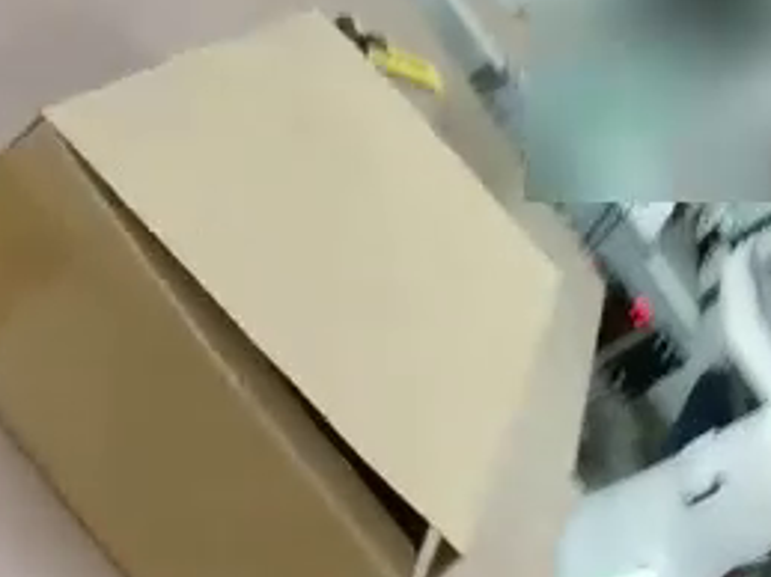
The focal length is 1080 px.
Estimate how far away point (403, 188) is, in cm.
45.5
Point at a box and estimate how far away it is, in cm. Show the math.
Location: (233, 295)
Edges: (66, 101), (454, 552)
Apparent size = √((454 - 66)² + (552 - 101)²) = 595 px
Physical size ≈ 18.2 cm
Distance = focal length × physical size / apparent size = 1080 × 18.2 / 595 = 33.0 cm
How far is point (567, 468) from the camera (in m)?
0.710
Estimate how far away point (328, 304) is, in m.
0.354
